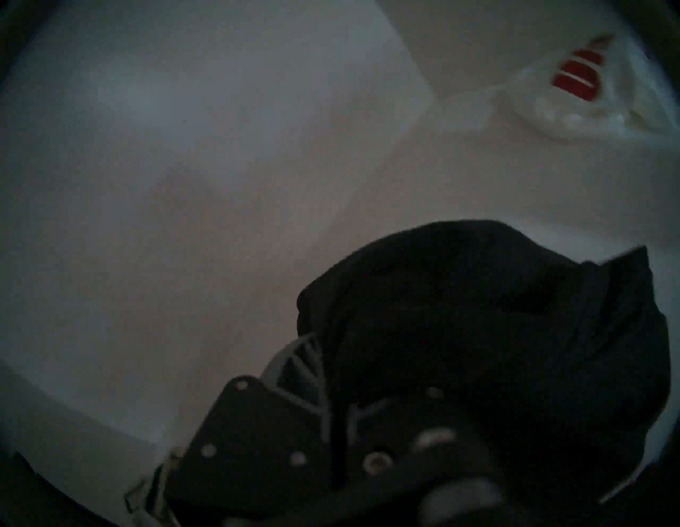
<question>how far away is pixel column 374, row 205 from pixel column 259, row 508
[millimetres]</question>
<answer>~431 millimetres.</answer>
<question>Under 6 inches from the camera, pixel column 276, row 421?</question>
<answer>Yes.</answer>
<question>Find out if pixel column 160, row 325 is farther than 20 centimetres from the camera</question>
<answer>Yes.</answer>
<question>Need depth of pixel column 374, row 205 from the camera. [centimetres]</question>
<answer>~44.0 centimetres.</answer>
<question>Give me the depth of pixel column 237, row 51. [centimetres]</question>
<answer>~34.6 centimetres.</answer>
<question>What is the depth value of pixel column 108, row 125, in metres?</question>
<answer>~0.292 metres.</answer>
